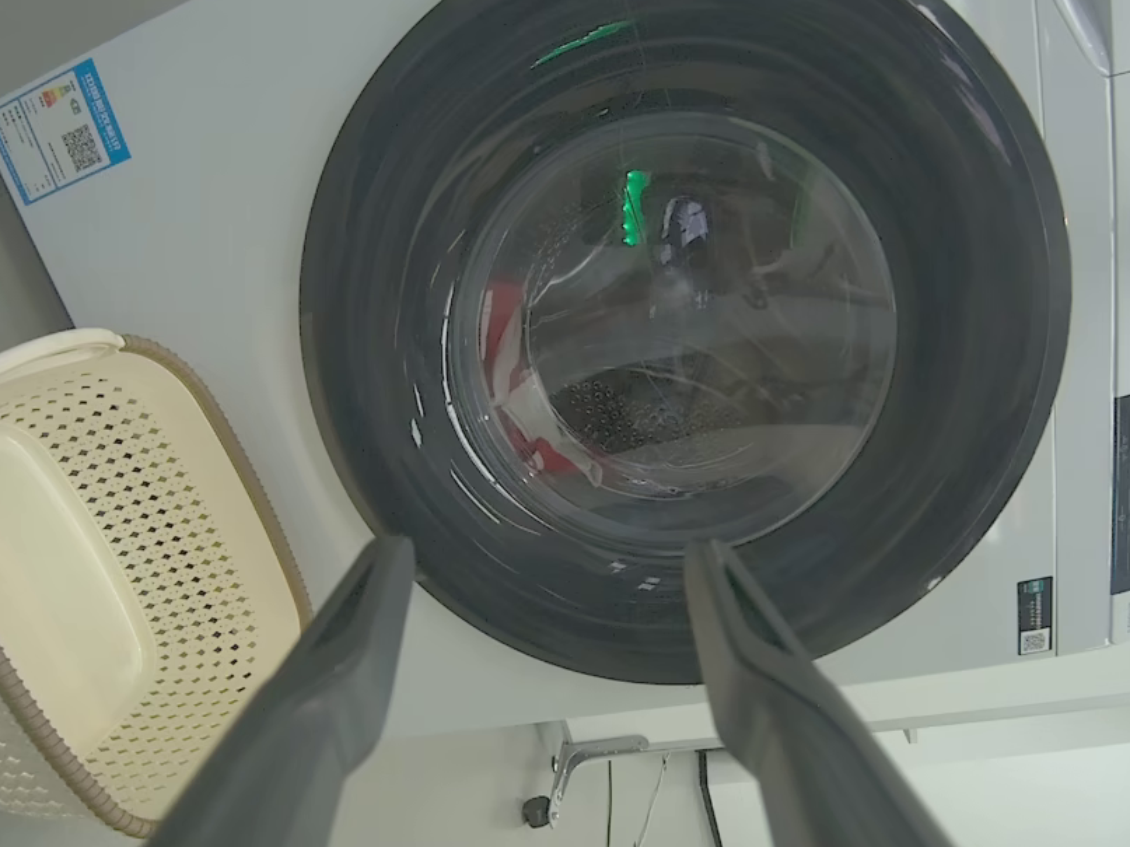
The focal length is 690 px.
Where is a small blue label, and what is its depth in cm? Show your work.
Location: (58, 133)
Edges: (34, 84), (79, 179)
Size in the image = √((79 − 34)² + (179 − 84)²) = 105 px
Real size ≈ 6.7 cm
Depth = focal length × real size / size in the image = 690 × 6.7 / 105 = 44.0 cm
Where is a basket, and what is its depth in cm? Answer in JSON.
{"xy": [45, 553], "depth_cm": 51.0}
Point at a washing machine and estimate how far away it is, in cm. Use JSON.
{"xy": [643, 252], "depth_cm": 50.3}
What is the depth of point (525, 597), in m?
0.511
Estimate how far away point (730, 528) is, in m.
0.510
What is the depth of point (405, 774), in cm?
96.9
